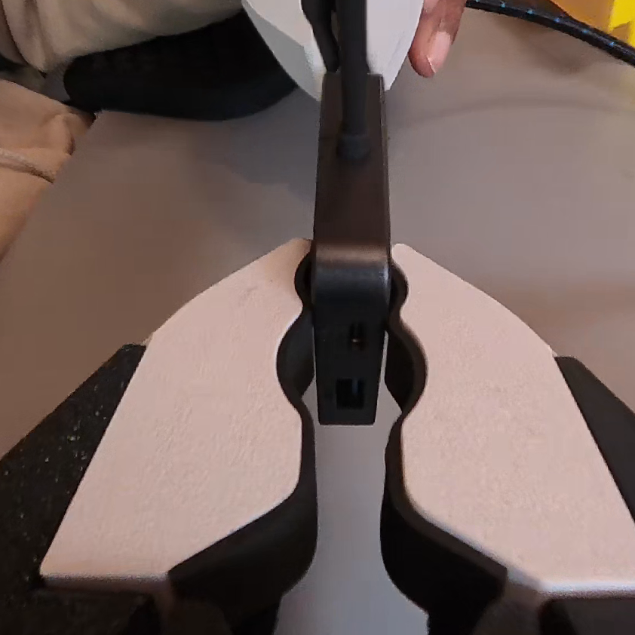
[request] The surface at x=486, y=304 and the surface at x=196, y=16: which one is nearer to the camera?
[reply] the surface at x=486, y=304
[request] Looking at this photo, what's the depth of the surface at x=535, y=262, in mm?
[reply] 243 mm
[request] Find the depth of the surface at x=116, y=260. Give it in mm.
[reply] 306 mm
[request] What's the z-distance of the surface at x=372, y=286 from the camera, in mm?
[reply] 99 mm
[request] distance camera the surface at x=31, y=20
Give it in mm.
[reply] 389 mm
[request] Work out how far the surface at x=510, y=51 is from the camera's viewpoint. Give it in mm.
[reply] 332 mm
